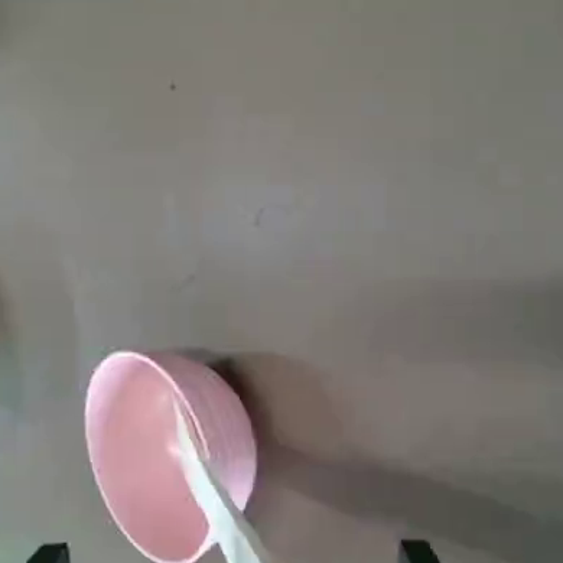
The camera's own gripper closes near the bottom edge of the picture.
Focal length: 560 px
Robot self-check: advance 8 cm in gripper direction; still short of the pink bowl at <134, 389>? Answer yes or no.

Yes

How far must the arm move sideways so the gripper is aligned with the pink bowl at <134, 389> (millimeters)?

About 74 mm left.

